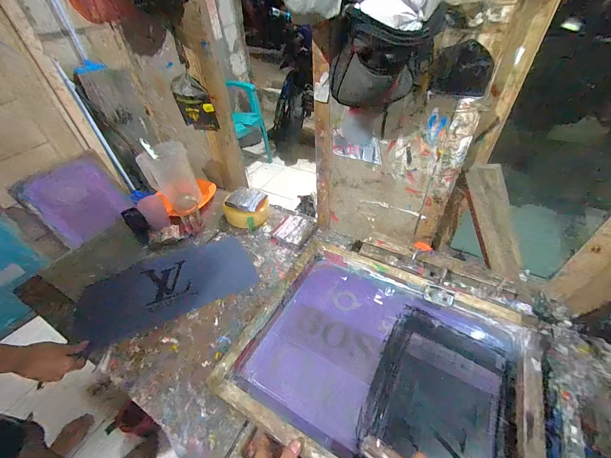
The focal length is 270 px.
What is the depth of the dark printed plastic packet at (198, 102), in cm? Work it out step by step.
Opposite edges: (182, 73), (206, 130)
Real size ≈ 20.9 cm
Apparent size = √((206 − 182)² + (130 − 73)²) = 62 px
Distance from the camera = focal length × real size / apparent size = 270 × 20.9 / 62 = 91.0 cm
